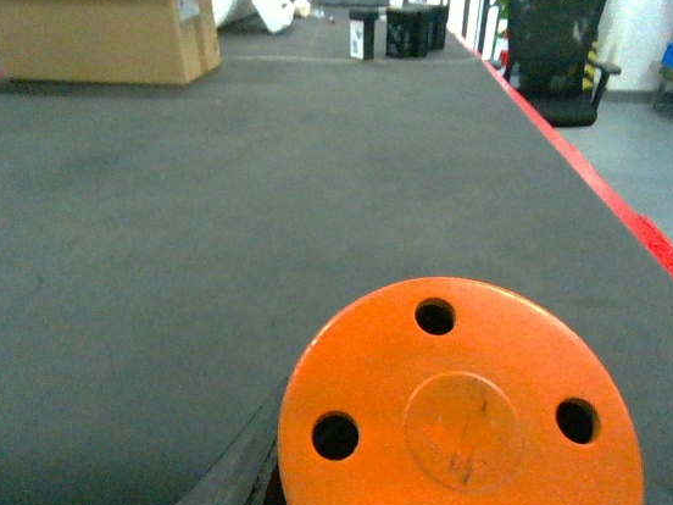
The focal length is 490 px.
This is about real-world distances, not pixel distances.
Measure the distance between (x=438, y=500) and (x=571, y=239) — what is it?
1.891 feet

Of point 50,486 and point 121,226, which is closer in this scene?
point 50,486

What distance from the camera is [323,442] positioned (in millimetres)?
68

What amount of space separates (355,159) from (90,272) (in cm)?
43.7

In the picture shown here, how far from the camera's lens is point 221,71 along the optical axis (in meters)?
1.334

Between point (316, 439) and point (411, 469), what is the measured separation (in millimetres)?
14

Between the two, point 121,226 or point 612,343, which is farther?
point 121,226

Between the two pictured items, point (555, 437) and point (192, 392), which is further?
point (192, 392)

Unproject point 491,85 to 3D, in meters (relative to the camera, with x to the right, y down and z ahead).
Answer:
(0.383, -0.410, 1.215)

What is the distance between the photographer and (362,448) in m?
0.064

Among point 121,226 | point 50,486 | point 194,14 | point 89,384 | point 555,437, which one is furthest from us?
point 194,14

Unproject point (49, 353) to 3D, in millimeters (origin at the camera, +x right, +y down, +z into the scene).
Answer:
(-238, 84, 408)

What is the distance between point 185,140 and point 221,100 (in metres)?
0.264

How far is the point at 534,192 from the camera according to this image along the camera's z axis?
0.694m

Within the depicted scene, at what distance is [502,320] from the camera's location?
6.9 centimetres

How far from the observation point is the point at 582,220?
0.616m

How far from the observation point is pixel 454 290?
0.071m

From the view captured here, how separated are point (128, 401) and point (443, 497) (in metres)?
0.355

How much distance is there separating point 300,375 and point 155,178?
0.719 m

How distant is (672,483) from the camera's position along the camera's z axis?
30.8 centimetres

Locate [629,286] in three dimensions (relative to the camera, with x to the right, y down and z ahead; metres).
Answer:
(0.300, 0.034, 0.487)

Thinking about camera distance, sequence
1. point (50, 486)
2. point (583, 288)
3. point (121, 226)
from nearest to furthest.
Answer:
point (50, 486) < point (583, 288) < point (121, 226)

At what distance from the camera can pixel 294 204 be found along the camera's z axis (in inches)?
25.71
